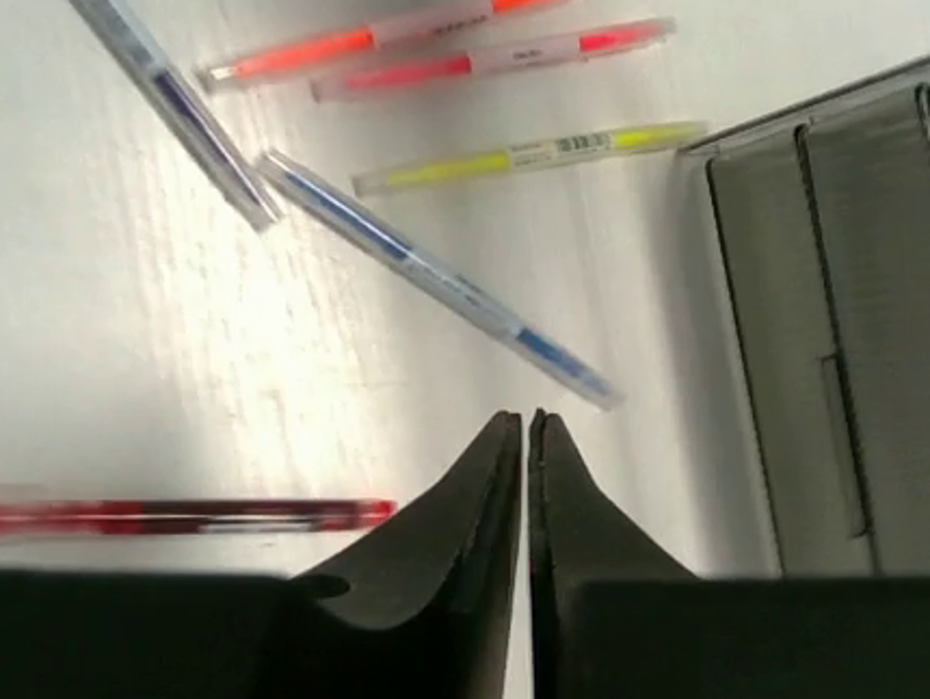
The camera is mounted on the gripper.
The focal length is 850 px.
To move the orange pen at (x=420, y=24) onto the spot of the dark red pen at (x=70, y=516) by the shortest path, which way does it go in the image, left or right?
Left
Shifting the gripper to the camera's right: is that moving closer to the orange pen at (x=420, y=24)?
No
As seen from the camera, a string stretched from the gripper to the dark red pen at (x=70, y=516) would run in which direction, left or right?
Left
